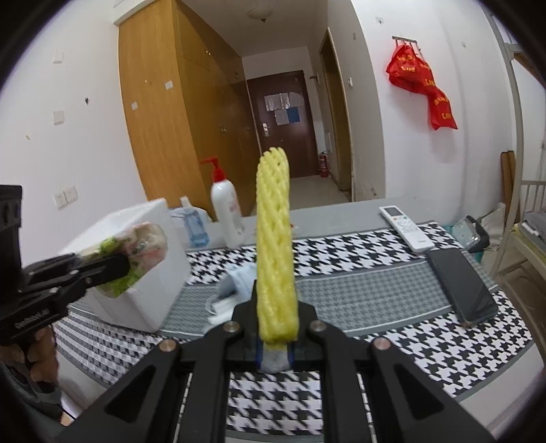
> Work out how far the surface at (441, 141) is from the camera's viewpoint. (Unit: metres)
0.996 m.
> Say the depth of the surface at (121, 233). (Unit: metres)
0.125 m.
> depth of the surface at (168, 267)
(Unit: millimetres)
323 mm.
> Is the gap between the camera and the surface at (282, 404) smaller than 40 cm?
Yes.
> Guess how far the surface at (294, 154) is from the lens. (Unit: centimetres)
368.2 cm.
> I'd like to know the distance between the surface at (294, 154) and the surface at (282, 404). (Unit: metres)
3.894 m.
